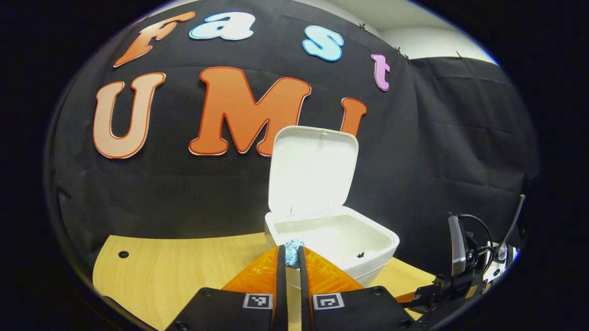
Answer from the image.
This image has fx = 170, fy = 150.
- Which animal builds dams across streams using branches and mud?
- The beaver
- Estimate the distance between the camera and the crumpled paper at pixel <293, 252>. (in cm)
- 13.3 cm
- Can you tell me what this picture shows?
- A gripper holds a small light-blue object by a white lidded container on a wooden table, with colorful letters on a black backdrop behind.
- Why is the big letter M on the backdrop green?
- It's orange, not green.
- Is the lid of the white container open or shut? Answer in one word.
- Open
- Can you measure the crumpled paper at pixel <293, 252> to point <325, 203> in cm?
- 28.1 cm
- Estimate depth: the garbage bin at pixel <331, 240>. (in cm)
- 41.9 cm
